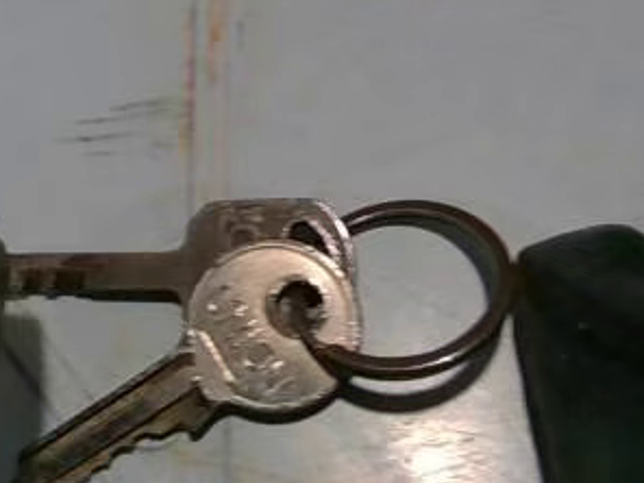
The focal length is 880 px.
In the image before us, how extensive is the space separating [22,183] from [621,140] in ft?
0.258

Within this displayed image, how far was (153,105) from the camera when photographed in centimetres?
12.3

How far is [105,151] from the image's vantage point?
0.120 meters

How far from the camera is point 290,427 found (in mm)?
102

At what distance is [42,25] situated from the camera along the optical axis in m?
0.131

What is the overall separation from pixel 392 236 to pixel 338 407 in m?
0.023

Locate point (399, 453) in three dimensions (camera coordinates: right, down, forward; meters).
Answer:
(0.008, 0.023, 0.100)

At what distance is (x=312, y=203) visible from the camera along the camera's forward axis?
11.1 cm

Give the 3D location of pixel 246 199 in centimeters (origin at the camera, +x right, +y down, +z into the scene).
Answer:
(-1.0, -0.6, 11.5)

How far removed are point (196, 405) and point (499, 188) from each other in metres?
0.046

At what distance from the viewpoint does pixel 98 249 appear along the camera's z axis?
113 mm

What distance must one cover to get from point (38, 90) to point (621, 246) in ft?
0.266

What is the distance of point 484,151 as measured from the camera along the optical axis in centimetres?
11.6

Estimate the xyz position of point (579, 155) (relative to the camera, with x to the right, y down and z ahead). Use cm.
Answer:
(3.2, -1.1, 11.5)

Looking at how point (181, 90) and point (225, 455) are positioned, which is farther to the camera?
point (181, 90)

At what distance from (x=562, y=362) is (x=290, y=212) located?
3.6 centimetres

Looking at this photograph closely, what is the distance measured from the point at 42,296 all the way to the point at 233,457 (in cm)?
3.3

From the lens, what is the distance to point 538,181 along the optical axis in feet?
0.373

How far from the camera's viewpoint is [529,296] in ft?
0.335
